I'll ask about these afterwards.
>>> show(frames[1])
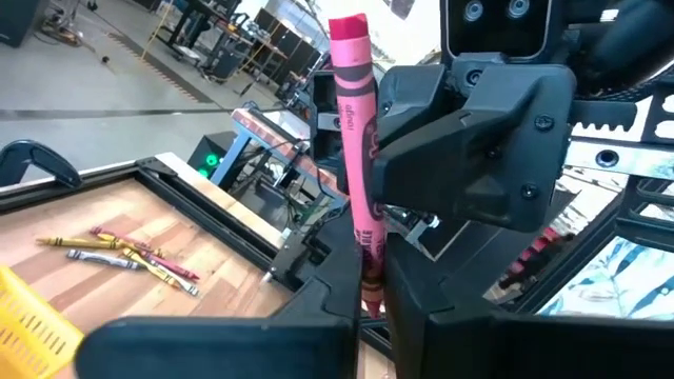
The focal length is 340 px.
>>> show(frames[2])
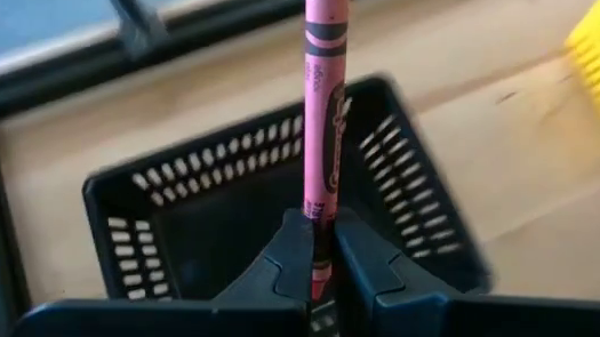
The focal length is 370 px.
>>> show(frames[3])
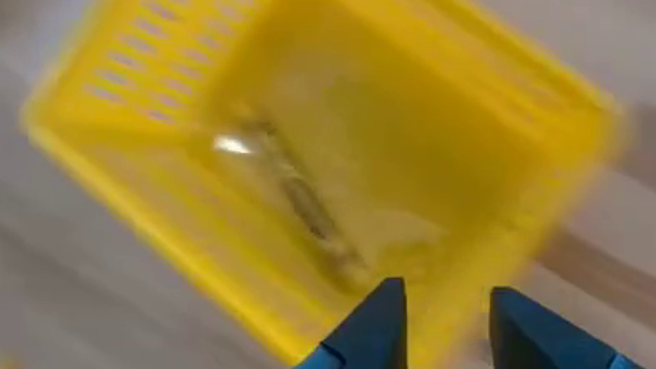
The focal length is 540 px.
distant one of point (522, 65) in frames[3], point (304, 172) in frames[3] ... Point (304, 172) in frames[3]
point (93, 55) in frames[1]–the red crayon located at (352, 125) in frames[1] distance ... 15 feet
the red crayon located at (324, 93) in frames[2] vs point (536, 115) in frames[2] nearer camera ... The red crayon located at (324, 93) in frames[2]
